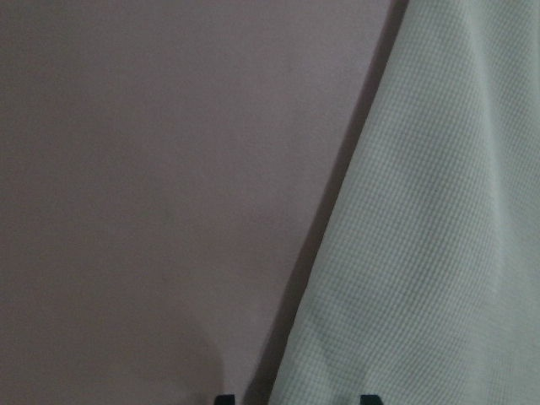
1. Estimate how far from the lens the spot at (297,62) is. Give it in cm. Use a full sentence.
Relative to the camera, the spot at (297,62) sits at a depth of 16.6 centimetres.
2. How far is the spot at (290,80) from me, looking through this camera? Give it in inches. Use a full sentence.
The spot at (290,80) lies at roughly 6.5 inches from the camera.
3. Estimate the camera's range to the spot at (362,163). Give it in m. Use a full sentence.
The range from the camera to the spot at (362,163) is 0.171 metres.
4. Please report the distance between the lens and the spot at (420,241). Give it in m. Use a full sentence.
Looking through the camera, the spot at (420,241) is about 0.173 metres away.
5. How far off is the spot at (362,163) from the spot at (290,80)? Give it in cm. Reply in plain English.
Straight-line distance, the spot at (290,80) to the spot at (362,163): 4.7 centimetres.
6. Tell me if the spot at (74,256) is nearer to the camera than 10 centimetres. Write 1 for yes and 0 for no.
0
